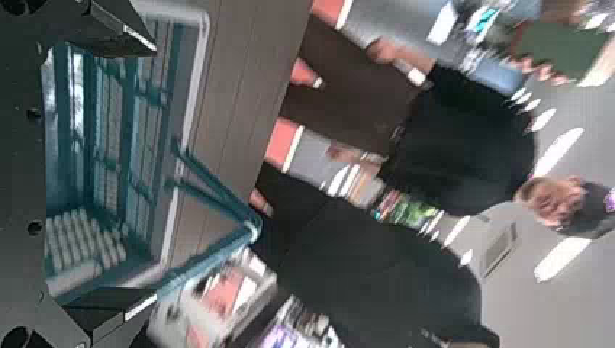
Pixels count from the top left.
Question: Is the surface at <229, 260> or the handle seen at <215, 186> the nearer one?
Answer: The handle seen at <215, 186>

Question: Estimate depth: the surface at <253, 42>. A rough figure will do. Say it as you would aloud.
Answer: Five hundred forty millimetres

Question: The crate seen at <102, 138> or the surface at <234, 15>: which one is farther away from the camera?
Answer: The surface at <234, 15>

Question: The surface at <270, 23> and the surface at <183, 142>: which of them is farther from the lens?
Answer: The surface at <270, 23>

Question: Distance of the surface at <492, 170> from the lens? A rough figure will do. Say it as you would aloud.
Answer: One thousand seventy-one millimetres

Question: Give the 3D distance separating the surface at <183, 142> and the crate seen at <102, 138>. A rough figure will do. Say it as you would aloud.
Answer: One hundred forty-one millimetres

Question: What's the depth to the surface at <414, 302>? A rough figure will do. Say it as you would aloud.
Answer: One thousand seventeen millimetres

